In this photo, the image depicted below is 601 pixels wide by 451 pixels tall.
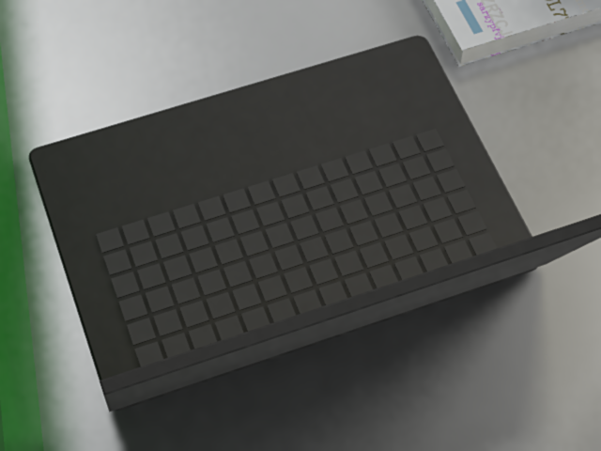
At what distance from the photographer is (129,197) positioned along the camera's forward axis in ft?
3.030

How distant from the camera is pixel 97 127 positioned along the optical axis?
3.178 ft

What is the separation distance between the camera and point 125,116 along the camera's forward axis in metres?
0.974

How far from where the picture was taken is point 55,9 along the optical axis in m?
1.025

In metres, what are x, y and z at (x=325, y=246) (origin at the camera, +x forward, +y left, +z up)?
(0.905, -0.018, -0.015)

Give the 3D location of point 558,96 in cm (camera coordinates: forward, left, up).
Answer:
(98.7, -19.9, 10.0)

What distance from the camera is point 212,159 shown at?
94.1 centimetres

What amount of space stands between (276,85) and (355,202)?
119 mm

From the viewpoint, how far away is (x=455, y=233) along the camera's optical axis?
910 millimetres

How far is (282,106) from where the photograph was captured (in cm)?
96.5

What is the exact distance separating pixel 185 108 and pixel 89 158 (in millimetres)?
82

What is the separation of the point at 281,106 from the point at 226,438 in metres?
0.262

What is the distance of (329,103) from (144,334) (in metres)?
0.232

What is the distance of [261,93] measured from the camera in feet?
3.186

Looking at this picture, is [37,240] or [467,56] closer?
[37,240]

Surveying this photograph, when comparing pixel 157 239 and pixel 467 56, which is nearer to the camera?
pixel 157 239

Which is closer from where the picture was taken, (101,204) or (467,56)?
(101,204)

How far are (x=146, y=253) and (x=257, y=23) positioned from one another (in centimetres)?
22.9

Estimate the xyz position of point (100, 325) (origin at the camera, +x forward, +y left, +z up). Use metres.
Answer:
(0.872, 0.137, -0.068)

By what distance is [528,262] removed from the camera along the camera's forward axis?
2.606 feet

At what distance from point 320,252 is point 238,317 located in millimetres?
76
